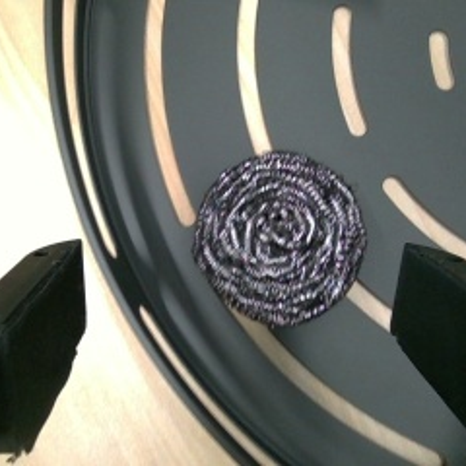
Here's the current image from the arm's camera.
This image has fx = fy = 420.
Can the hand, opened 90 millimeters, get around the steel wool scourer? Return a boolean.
true
